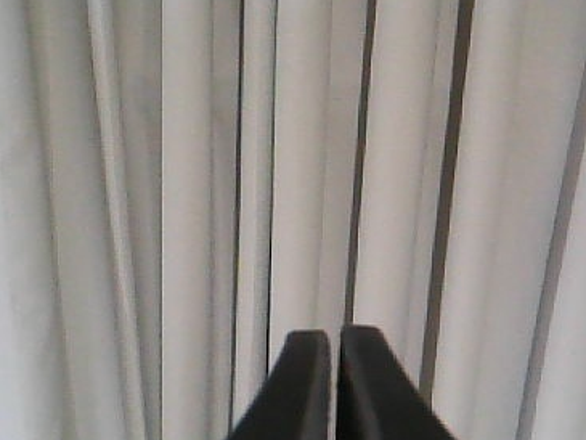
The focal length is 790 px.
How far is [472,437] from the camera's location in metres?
1.101

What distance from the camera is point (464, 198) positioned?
3.114ft

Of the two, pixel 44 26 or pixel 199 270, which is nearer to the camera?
pixel 44 26

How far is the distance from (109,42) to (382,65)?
306 millimetres

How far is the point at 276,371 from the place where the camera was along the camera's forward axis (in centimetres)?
10.2

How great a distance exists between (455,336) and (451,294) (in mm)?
58

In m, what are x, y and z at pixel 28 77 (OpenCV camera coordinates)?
(-0.282, -0.152, 0.861)

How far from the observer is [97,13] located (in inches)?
34.11

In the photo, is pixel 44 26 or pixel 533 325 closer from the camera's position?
pixel 44 26

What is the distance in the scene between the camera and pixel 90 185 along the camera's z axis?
963 millimetres

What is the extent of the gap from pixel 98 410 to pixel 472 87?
619 millimetres

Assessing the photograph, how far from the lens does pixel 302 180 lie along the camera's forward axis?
3.061 ft

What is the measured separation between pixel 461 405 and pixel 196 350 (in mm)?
357

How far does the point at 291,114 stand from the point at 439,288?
0.310m

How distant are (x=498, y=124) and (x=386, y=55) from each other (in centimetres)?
15.5

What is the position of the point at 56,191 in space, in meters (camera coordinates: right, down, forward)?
(-0.271, -0.033, 0.932)

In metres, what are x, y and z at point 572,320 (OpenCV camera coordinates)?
(0.357, 0.129, 1.008)

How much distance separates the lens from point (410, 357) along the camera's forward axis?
106.1 centimetres

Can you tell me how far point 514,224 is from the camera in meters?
0.989

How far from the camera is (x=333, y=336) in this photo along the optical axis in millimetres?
1043
